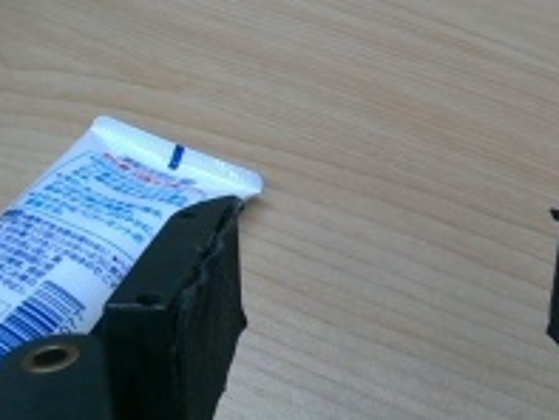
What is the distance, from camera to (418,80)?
0.22 meters

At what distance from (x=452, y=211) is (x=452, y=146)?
28 mm

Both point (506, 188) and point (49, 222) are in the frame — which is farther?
point (506, 188)

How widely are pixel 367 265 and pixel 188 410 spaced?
0.354 ft

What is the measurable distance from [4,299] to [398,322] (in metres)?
0.10

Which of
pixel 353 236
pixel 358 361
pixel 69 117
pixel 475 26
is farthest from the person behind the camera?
pixel 475 26

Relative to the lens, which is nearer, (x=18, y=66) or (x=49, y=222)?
(x=49, y=222)

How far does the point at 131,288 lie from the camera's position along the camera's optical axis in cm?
7.6

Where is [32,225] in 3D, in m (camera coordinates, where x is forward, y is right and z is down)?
(0.160, -0.060, 0.004)

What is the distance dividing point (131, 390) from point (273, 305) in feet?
0.32

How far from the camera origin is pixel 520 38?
23.7cm

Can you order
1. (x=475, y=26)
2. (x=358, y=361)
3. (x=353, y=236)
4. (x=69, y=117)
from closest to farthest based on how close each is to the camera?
(x=358, y=361) < (x=353, y=236) < (x=69, y=117) < (x=475, y=26)

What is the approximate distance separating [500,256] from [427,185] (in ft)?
0.11

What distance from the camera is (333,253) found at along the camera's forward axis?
18.0 centimetres

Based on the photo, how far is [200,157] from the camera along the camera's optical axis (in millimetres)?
194

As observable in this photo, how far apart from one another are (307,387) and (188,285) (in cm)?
8.8

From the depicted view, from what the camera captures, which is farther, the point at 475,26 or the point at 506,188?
the point at 475,26

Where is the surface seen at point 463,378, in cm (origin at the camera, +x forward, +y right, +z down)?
(15.5, 4.8, 4.3)

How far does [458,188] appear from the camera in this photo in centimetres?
19.2

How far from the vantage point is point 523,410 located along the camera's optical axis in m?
0.15

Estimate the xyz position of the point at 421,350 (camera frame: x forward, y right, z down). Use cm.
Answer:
(16.0, 3.8, 3.7)

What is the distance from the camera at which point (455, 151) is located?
201 mm

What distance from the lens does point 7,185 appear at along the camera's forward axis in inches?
7.93
